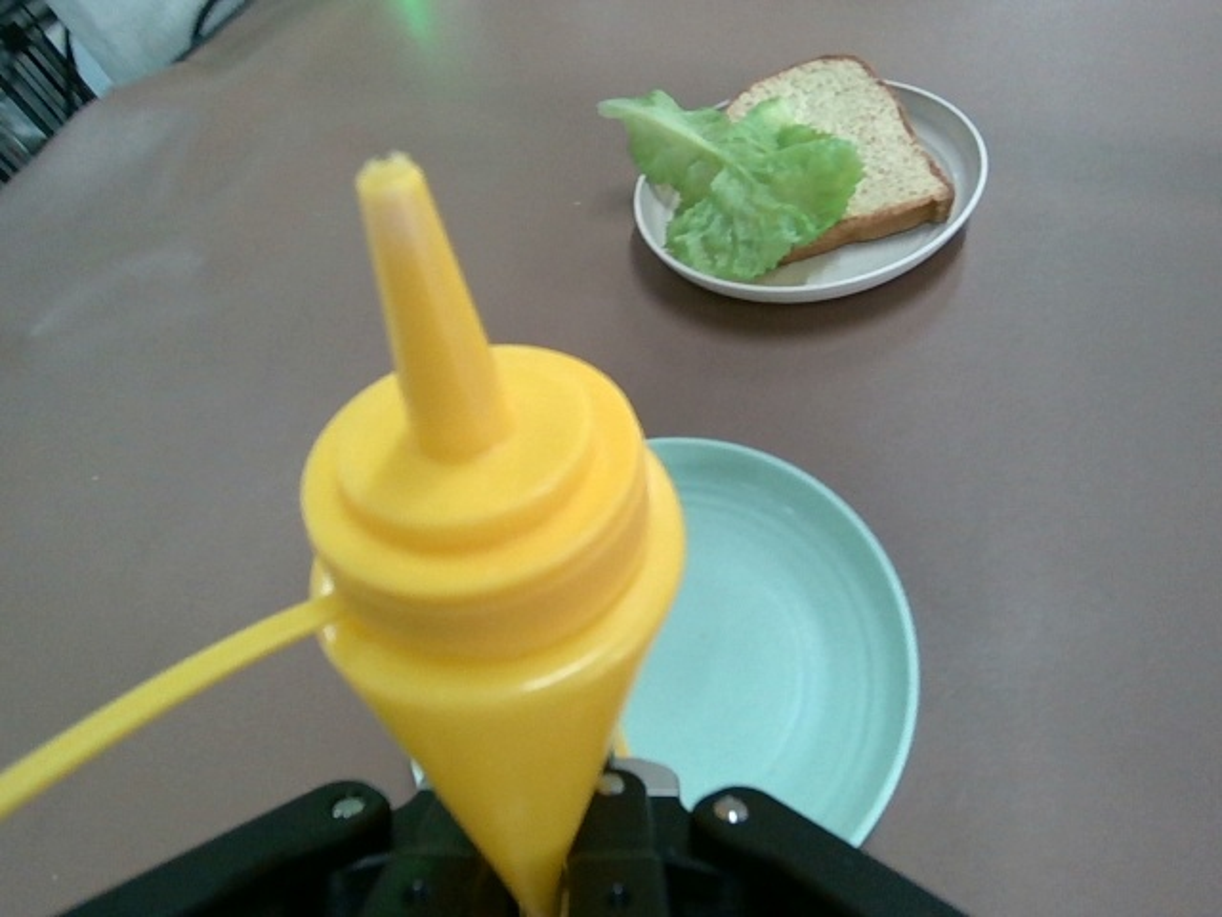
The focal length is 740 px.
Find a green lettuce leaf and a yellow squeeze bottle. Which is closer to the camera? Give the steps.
Green lettuce leaf: pixel (760, 182), depth ≈ 41.1 cm
Yellow squeeze bottle: pixel (489, 507), depth ≈ 7.4 cm
Comparison: 7.4 < 41.1
Answer: yellow squeeze bottle
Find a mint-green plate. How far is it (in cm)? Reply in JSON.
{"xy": [778, 677], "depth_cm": 28.7}
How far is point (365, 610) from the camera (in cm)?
7.9
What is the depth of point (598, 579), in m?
0.08
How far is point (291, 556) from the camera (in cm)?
38.5
